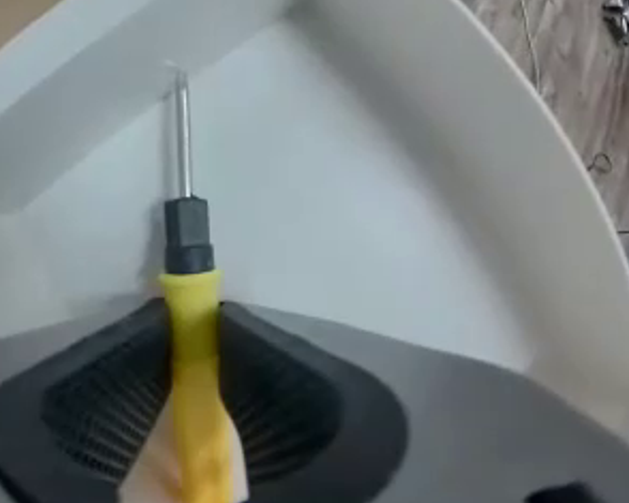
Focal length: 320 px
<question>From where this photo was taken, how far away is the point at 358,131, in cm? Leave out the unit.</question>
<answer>13.5</answer>
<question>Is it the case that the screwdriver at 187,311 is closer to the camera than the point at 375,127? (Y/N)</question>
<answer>Y</answer>
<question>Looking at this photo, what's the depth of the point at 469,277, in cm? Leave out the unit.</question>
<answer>16.3</answer>
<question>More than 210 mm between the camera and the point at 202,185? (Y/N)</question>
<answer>N</answer>
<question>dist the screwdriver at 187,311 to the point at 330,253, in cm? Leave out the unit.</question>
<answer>6.1</answer>
